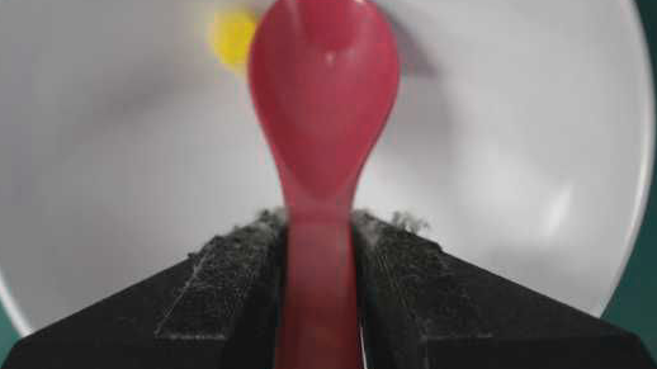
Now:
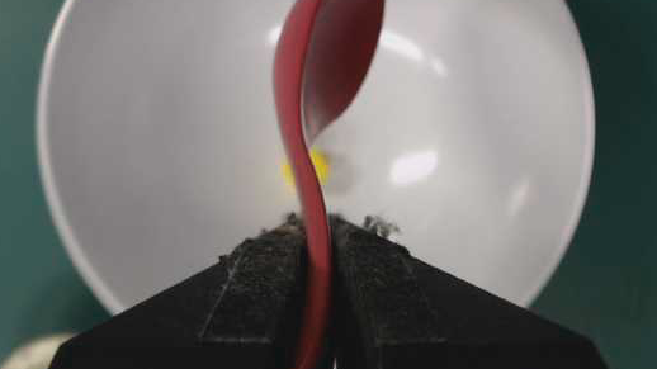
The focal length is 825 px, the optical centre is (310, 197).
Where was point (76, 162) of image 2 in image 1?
[10, 175]
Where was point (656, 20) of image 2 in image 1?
out of view
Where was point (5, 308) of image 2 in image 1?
out of view
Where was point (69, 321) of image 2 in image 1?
out of view
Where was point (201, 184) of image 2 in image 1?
[172, 214]
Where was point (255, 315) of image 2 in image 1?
on the gripper
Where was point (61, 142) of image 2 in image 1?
out of view
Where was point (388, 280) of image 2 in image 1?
on the gripper
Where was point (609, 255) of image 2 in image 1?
out of view
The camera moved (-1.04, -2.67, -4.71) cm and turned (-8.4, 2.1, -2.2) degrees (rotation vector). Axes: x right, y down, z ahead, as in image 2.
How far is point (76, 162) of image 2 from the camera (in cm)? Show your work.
In image 1: (10, 175)
Lens distortion: small
Corrected for the turn = (10, 175) rotated by (8.4, -2.1, 2.2) degrees = (-26, 39)
Parallax in y = 39 - 162 = -123 px
Pixels from centre = 39 - 197 = -158 px
Depth = (focal length × move down - pixels from centre × move ahead) / parallax = (825 × (-2.67) - (-158) × (-4.71)) / (-123) = (-2202.75 - 744.18) / (-123) = -2946.93 / (-123) = 24.0 cm
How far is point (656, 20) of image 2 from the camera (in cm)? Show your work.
In image 1: out of view, so can't triangulate
Estimated depth ≈ 27.9 cm
